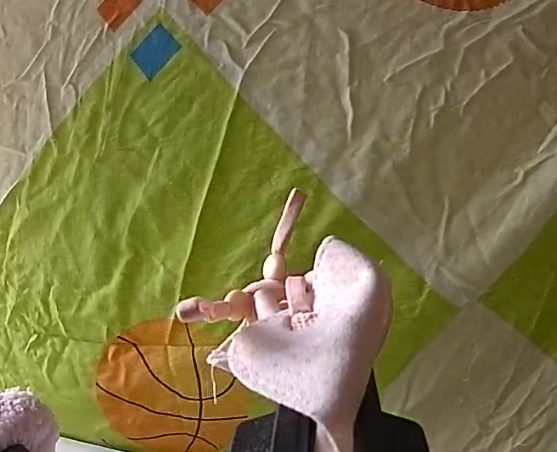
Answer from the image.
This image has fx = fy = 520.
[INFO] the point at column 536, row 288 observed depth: 0.373 meters
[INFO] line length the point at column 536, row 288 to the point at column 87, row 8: 0.467 meters
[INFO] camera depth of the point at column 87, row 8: 0.441 meters
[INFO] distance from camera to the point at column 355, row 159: 0.384 meters
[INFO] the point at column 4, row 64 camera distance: 0.466 meters
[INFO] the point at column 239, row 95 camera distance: 0.405 meters
